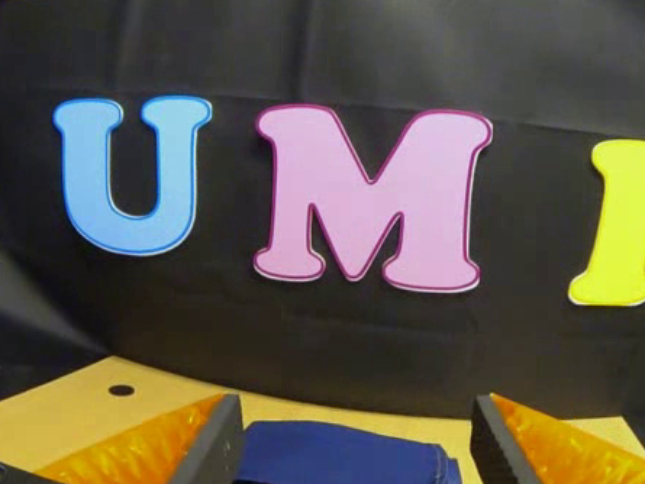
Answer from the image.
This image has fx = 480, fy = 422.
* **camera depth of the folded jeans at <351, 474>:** 610 millimeters
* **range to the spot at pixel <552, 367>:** 721 millimeters
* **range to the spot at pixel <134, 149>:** 804 millimeters
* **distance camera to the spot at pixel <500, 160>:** 679 millimeters
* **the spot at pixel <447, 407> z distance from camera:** 786 millimeters
